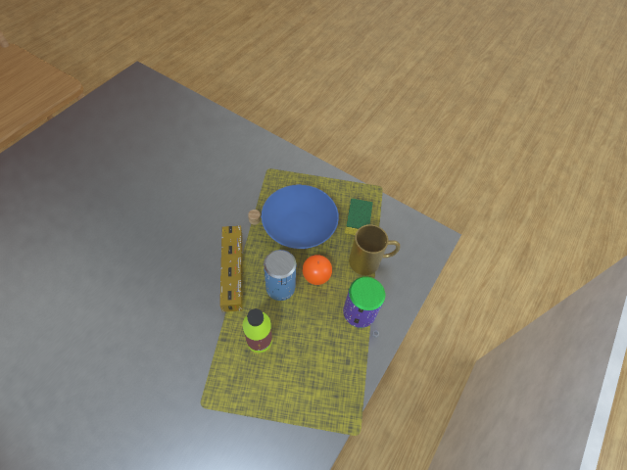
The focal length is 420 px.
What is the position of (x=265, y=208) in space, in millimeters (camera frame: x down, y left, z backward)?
(-65, 118, -1023)

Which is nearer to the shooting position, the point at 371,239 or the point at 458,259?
the point at 371,239

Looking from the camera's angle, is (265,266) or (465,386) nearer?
(265,266)

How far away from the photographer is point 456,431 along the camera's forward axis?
4.185 feet

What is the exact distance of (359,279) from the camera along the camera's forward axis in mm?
859

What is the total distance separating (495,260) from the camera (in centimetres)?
174.7

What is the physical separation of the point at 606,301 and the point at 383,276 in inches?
17.41

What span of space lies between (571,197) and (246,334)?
1.789 meters

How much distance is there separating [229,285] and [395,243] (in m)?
0.375

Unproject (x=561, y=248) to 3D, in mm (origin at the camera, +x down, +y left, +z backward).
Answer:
(56, -1060, -1798)

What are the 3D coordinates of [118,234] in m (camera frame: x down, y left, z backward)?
(-0.001, 0.469, -1.012)

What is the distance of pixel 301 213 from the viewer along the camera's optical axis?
41.93 inches

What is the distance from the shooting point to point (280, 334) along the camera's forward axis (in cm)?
90.3

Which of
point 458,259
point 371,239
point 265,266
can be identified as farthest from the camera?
point 458,259

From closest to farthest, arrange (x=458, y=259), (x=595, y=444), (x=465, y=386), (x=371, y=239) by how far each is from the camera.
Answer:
(x=595, y=444)
(x=371, y=239)
(x=465, y=386)
(x=458, y=259)

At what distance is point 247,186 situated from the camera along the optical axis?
110.9cm

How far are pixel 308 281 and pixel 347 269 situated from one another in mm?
105

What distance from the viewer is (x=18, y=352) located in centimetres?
85.5

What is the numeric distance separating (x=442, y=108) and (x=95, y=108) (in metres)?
1.674

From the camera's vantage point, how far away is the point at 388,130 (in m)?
2.111

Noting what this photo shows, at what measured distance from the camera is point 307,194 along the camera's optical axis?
1.069m

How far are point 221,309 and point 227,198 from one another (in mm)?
312
